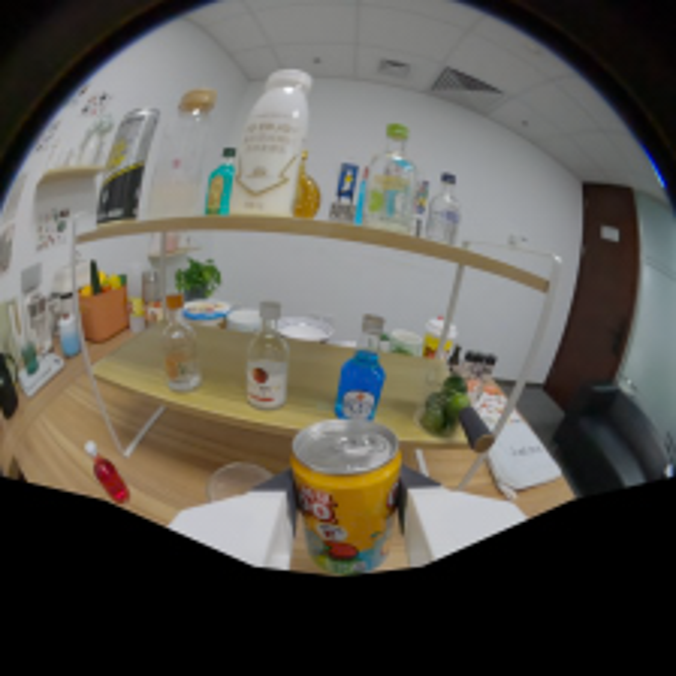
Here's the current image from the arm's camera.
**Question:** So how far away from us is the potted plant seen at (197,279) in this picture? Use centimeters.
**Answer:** 128.8 centimetres

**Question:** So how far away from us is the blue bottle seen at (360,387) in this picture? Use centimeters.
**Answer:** 22.1 centimetres

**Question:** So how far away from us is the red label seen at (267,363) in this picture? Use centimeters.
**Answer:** 21.6 centimetres

